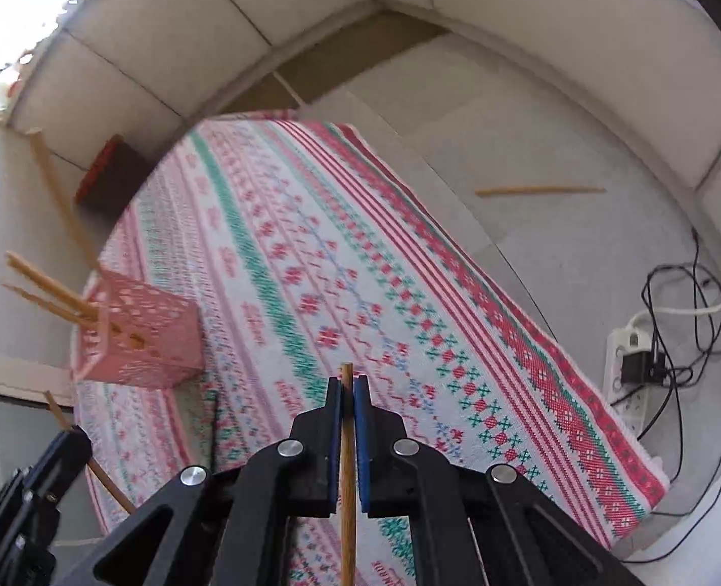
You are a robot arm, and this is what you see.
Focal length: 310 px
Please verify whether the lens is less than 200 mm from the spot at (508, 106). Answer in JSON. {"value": false}
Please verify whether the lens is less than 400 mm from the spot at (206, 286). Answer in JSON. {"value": true}
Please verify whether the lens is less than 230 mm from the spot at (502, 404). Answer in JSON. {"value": true}
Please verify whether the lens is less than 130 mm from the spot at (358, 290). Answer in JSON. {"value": false}
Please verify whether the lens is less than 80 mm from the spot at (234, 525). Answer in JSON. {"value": true}
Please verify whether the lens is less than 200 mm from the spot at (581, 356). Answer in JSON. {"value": false}
